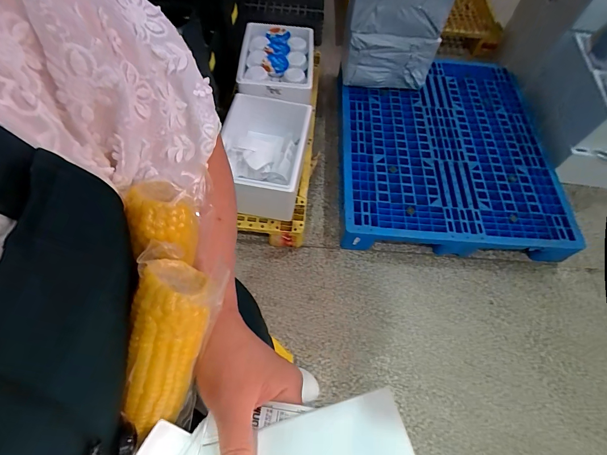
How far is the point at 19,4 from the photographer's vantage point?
13.9 cm

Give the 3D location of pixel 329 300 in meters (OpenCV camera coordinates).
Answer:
(0.107, 0.294, 1.309)

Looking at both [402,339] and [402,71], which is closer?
[402,339]

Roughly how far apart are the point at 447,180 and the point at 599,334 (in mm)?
851

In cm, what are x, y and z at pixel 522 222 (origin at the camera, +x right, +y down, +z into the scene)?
(92.1, -2.3, 136.1)

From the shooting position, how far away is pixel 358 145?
1.52 metres

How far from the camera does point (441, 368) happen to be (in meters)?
1.22

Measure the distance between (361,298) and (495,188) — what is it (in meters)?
0.78

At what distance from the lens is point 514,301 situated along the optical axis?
1365 mm

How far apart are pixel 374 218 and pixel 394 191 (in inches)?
6.96

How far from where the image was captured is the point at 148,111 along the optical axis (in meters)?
0.22

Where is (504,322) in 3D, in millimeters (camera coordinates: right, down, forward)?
(824, 387, 1319)

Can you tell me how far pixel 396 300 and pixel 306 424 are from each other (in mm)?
1199

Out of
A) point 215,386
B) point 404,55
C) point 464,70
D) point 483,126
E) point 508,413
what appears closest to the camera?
point 215,386

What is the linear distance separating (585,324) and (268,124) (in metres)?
1.57

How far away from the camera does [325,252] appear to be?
1404mm

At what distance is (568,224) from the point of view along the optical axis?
136.2 centimetres

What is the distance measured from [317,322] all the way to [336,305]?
9.8 centimetres

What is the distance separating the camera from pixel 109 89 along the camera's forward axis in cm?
16.8

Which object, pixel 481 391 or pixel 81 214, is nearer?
pixel 81 214

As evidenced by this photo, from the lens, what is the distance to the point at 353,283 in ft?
4.44

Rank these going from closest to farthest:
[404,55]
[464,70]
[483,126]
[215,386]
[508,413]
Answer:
[215,386] → [508,413] → [404,55] → [483,126] → [464,70]

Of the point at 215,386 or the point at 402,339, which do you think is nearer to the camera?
the point at 215,386
